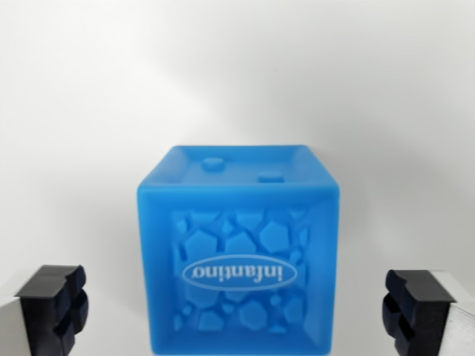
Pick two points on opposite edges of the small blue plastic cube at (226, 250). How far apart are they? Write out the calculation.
Real size ≈ 5.3 cm
Opposite edges: (142, 250), (336, 250)
Size in the image = 336 - 142 = 194 px
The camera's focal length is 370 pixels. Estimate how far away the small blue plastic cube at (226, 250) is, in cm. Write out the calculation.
Distance = focal length × real size / size in the image = 370 × 5.3 / 194 = 10.1 cm
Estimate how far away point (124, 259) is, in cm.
15.9
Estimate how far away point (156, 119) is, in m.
0.142
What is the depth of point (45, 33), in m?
0.134
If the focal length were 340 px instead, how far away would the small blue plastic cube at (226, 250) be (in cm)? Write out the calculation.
Distance = focal length × real size / size in the image = 340 × 5.3 / 194 = 9.3 cm
